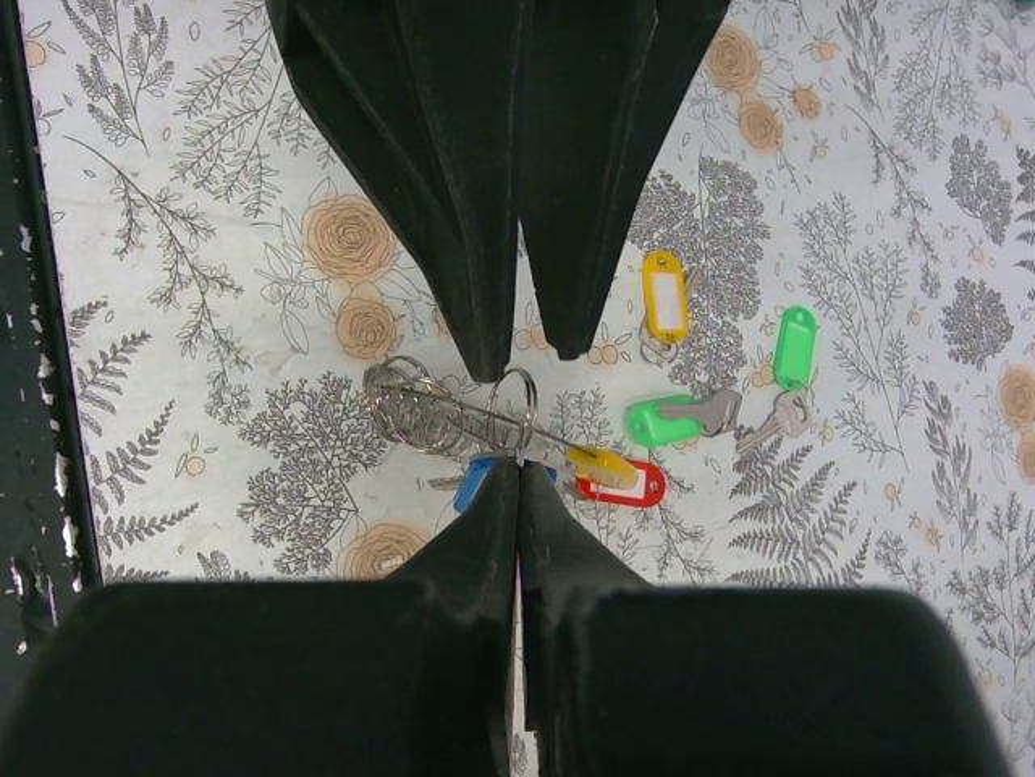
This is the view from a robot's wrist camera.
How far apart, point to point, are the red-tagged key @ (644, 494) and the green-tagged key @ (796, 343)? Around 12.4 cm, point to point.
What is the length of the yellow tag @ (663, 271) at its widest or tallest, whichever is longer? Best guess, 4.8 cm.
